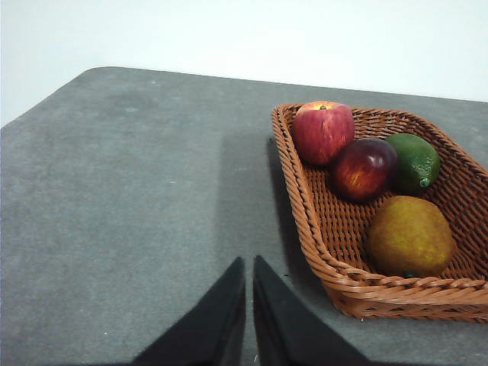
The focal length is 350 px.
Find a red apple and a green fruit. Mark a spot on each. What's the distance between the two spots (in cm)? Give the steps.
Red apple: pixel (322, 129), depth ≈ 36.5 cm
Green fruit: pixel (419, 162), depth ≈ 34.4 cm
Offset in the image plane ≈ 9.8 cm
Depth offset = 36.5 − 34.4 = 2.1 cm
Straight-line distance = √(offset in the image plane² + depth offset²) = √(9.8² + 2.1²) = 10.0 cm
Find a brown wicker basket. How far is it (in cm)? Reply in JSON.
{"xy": [332, 225], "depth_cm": 31.9}
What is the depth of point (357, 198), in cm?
33.7
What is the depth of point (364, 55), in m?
0.693
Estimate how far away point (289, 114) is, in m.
0.417
